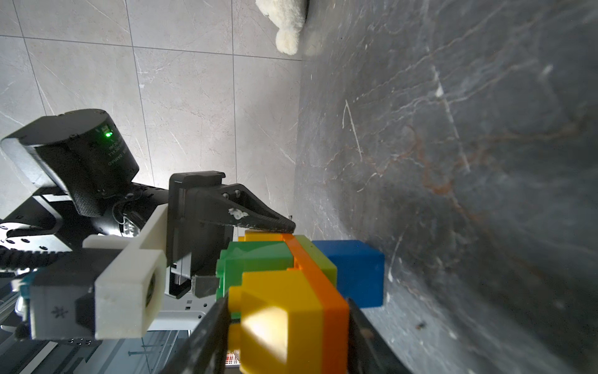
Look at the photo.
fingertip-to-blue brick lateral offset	right 4 centimetres
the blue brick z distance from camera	13 centimetres
